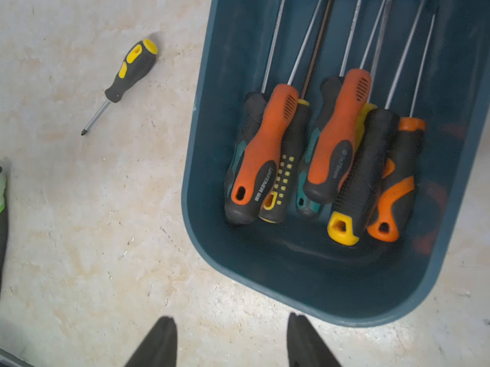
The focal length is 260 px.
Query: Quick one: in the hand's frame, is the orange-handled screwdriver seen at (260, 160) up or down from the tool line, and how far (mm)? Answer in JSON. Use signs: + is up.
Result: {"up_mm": 7}
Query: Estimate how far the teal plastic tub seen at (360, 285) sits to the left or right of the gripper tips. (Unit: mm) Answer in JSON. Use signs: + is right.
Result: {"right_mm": 87}
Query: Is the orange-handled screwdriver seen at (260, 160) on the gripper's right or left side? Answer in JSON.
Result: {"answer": "right"}
